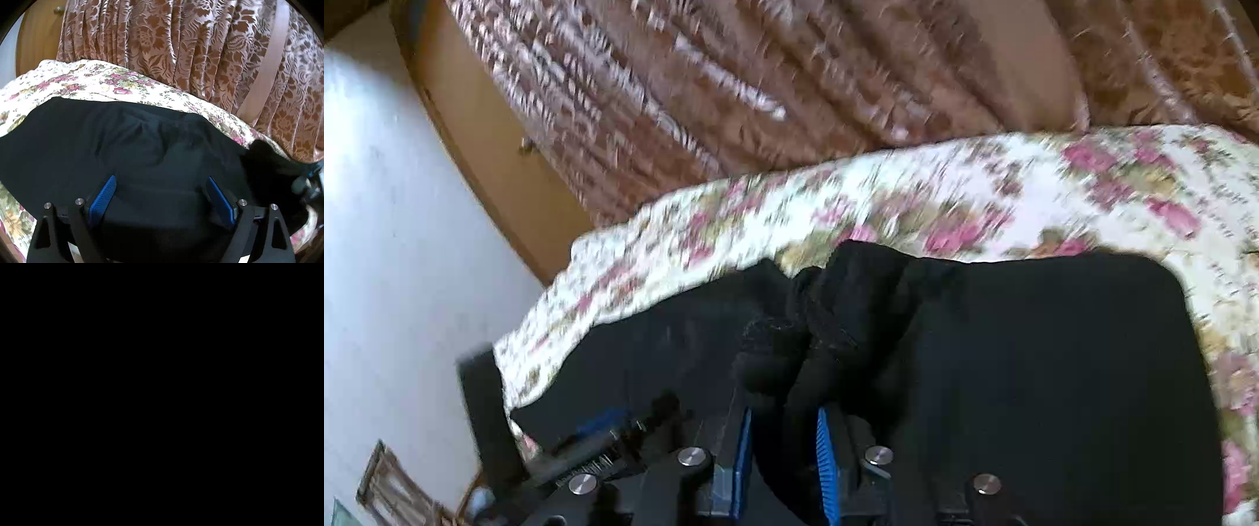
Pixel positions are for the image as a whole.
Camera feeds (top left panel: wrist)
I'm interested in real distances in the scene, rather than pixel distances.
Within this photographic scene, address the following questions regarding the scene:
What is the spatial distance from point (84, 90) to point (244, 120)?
652 mm

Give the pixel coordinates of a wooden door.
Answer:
(38, 34)

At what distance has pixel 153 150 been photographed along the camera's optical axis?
0.507 ft

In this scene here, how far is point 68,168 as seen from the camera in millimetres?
105

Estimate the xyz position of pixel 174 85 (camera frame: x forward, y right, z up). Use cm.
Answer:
(52.2, 6.1, 25.1)

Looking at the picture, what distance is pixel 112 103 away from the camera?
189 millimetres

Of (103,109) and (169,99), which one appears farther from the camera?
(169,99)

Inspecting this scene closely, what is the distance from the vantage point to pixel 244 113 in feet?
1.578

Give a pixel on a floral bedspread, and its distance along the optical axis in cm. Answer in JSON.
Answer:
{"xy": [85, 81], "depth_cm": 31.3}

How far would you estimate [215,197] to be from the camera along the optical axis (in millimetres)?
83

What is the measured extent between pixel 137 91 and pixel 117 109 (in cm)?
18.6

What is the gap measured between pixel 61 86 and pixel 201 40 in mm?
506

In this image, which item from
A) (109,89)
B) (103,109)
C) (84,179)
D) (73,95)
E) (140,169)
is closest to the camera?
(84,179)

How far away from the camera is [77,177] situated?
0.102 metres

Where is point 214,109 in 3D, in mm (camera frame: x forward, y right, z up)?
(424, 201, 117)

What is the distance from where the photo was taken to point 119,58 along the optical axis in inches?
18.00

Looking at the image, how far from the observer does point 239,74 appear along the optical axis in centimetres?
36.6

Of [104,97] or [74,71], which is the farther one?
[74,71]

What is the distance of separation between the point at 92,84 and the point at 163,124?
28.7cm
